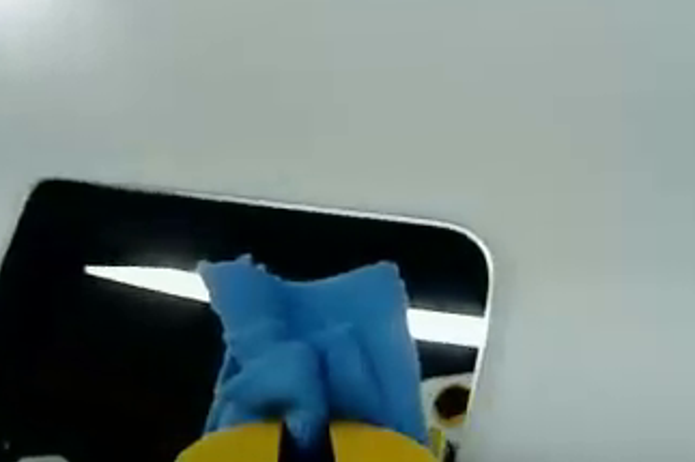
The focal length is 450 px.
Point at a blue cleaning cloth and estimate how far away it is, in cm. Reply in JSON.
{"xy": [319, 349], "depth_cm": 11.0}
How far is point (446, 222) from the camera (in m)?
0.146
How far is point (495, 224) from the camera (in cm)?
14.0
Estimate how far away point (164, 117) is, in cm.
21.4
